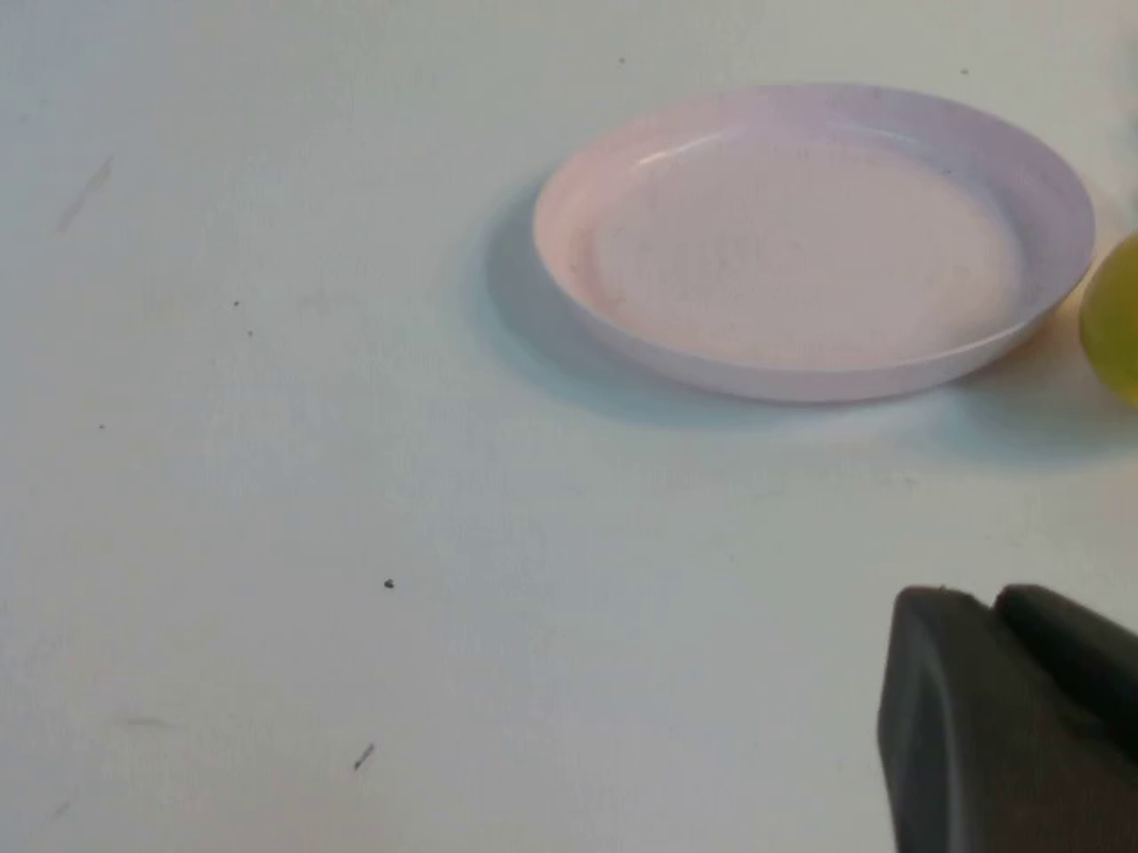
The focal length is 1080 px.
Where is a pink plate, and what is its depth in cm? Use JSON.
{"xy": [804, 244], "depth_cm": 38.8}
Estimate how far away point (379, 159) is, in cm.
47.0
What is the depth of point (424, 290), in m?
0.391
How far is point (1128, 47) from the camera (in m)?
0.489
